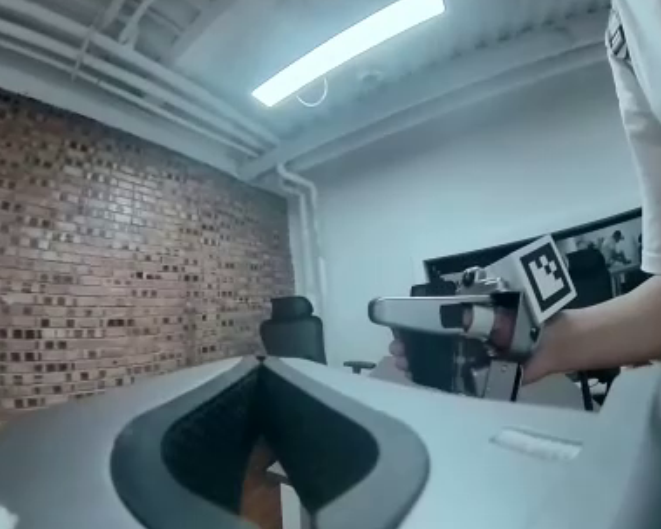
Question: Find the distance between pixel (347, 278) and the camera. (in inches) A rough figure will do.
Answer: 103

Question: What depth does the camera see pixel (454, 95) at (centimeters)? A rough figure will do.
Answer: 174

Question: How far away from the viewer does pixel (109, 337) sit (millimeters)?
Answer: 1163

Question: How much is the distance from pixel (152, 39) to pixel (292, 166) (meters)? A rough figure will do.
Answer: 1.60

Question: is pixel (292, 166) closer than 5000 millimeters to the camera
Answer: yes

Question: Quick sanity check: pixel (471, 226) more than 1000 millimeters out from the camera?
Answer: yes

